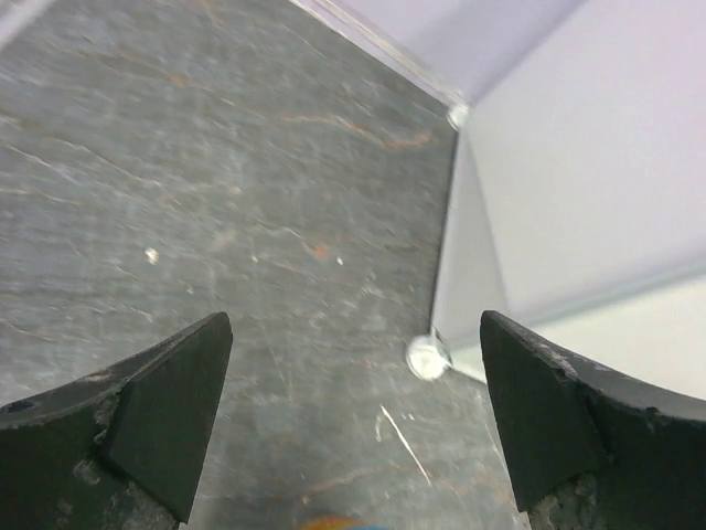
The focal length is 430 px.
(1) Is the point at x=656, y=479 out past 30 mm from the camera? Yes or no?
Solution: Yes
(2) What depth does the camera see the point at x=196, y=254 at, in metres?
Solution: 0.305 m
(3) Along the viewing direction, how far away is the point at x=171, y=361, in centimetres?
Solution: 10.2 cm
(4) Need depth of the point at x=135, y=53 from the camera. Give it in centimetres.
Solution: 33.9 cm
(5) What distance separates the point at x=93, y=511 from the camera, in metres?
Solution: 0.074 m
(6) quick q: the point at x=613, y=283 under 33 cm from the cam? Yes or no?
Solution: Yes
